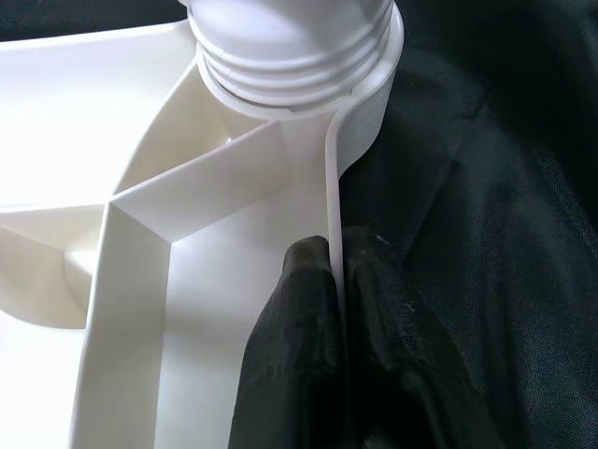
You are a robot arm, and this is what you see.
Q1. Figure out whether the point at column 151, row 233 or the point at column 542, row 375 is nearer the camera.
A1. the point at column 542, row 375

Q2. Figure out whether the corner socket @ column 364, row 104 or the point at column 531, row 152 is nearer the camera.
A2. the corner socket @ column 364, row 104

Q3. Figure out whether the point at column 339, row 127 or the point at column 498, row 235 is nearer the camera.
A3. the point at column 339, row 127

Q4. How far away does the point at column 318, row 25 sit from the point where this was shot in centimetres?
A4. ~8.9 cm

